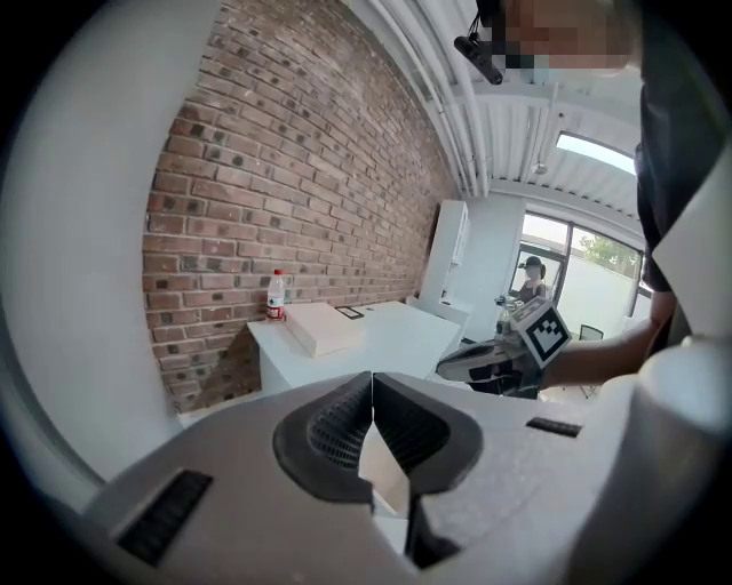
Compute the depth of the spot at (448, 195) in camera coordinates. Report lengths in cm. 215.5 cm from the camera.
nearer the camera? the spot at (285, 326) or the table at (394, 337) The closer one is the spot at (285, 326).
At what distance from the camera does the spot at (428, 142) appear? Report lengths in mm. About 1322 mm from the camera.
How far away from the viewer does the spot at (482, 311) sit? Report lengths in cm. 268.1 cm or so.
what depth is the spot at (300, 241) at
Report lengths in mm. Looks like 714 mm.
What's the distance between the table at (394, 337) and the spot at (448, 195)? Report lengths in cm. About 228.7 cm.
